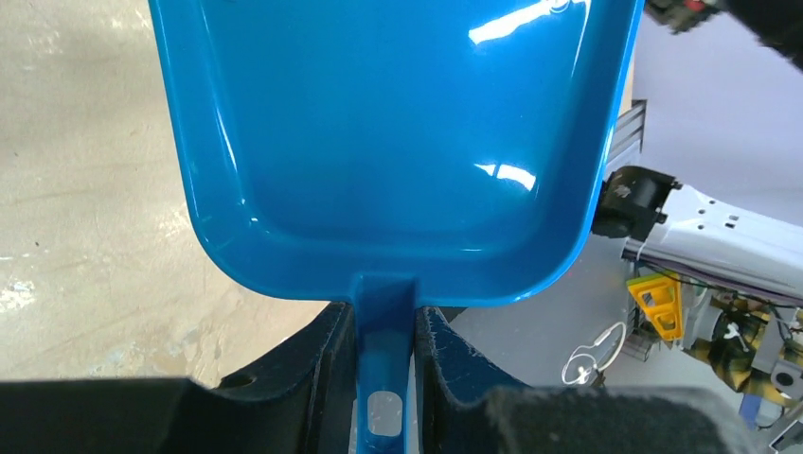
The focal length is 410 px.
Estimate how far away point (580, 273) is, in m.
0.733
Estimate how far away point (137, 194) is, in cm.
26.1
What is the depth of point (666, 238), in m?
0.480
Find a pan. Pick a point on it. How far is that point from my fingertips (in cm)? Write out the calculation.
Where the fingertips would meet: pixel (385, 297), depth ≈ 14.8 cm
Pan: pixel (397, 141), depth ≈ 12.6 cm
Ahead = object depth - fingertip depth = 12.6 - 14.8 = -2.2 cm
Right of the fingertips ≈ 0.5 cm
Down from the fingertips ≈ -5.2 cm
Distance = √(ahead² + right² + down²) = √((-2.2)² + 0.5² + (-5.2)²) = 5.7 cm
